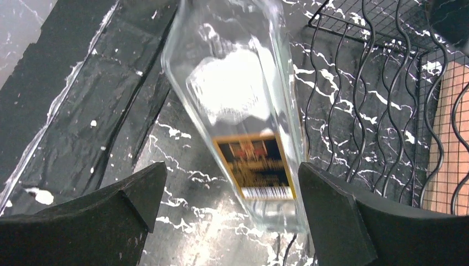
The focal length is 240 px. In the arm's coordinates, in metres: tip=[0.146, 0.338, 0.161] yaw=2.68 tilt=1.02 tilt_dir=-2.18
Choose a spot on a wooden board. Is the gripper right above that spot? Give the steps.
Wooden board: at (453, 172)
Where the gripper would land: (204, 167)
Error right in the image ≈ 0.365 m
Error up in the image ≈ -0.011 m
Image right, in the arm's axes = (cos(yaw), sin(yaw)) = (cos(2.68), sin(2.68)) = (-0.895, 0.445)
Image up, in the arm's axes = (-sin(yaw), cos(yaw)) = (-0.445, -0.895)
Move = error right × image right + error up × image up = 0.365 × (-0.895, 0.445) + (-0.011) × (-0.445, -0.895) = (-0.322, 0.172) m
Goal = tip + move = (0.146, 0.338) + (-0.322, 0.172) = (-0.176, 0.510) m
Length of the move = √((-0.322)² + 0.172²) = 0.365 m
Lined up (within 0.02 m)? 0.365 ≥ 0.02, so no
